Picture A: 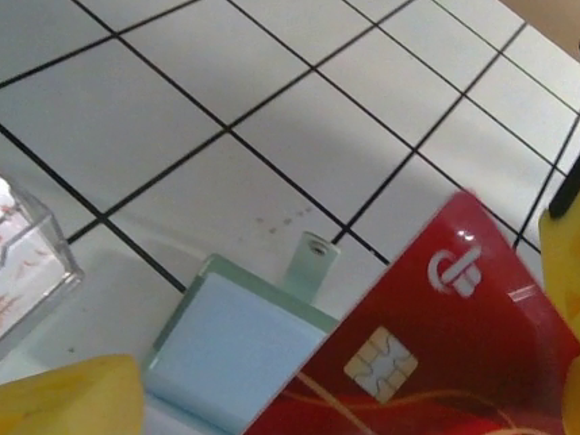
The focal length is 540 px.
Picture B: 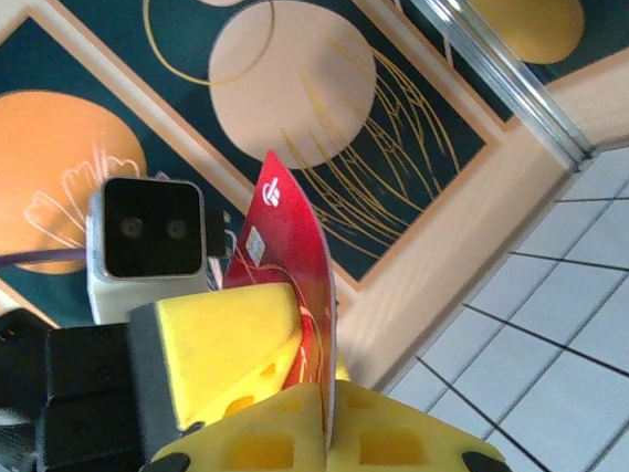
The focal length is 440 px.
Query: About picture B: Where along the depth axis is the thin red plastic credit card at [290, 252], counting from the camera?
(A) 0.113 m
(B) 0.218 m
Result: A
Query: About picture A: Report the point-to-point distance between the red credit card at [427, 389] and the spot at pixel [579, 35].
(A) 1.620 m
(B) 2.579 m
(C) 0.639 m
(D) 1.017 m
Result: C
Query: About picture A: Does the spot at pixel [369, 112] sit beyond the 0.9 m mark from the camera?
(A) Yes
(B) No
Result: B
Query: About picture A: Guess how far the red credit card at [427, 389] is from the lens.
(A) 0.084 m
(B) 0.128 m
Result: A
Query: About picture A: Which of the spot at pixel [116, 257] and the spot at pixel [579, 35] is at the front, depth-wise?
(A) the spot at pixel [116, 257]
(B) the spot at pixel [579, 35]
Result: A
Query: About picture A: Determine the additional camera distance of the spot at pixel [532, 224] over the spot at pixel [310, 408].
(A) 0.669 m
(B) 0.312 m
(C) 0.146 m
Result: B
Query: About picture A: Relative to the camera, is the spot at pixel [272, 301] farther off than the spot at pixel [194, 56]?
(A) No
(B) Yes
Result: A
